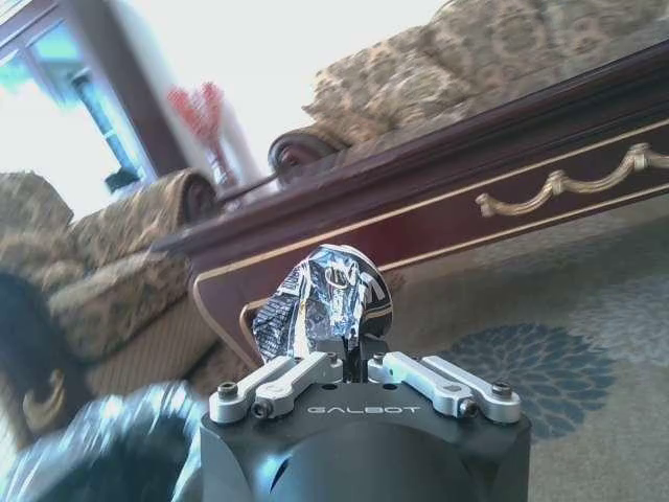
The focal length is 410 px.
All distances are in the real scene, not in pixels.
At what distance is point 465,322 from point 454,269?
1.230ft

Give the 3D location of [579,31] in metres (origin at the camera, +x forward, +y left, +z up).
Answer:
(1.933, -1.195, 1.062)

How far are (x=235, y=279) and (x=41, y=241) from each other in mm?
1139

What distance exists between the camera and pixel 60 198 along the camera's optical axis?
1781 millimetres

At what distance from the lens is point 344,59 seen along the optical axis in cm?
232.2

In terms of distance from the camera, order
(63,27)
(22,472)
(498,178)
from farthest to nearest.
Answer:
(63,27) > (498,178) > (22,472)

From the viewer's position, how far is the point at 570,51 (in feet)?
6.33

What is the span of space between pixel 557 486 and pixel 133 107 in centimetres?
301.7

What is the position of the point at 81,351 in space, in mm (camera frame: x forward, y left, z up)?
(1039, 636, -251)

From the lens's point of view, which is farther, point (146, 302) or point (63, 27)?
point (63, 27)

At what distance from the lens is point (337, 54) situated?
8.463 feet

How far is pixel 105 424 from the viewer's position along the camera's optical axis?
363 mm

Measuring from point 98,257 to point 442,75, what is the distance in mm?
1811

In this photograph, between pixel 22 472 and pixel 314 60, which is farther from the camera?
pixel 314 60

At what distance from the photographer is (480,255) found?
1.43 meters

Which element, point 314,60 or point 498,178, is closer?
point 498,178

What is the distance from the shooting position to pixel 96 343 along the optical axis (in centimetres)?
105.7

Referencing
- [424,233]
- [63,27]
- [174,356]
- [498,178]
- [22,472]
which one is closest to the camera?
[22,472]

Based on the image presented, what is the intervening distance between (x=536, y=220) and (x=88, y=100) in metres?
3.02

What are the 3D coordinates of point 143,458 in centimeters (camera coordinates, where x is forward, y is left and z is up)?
(36.0, 16.5, -18.2)

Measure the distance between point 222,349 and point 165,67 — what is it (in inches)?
90.21

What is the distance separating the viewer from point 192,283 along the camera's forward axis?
2.833 feet

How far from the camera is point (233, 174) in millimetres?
2949
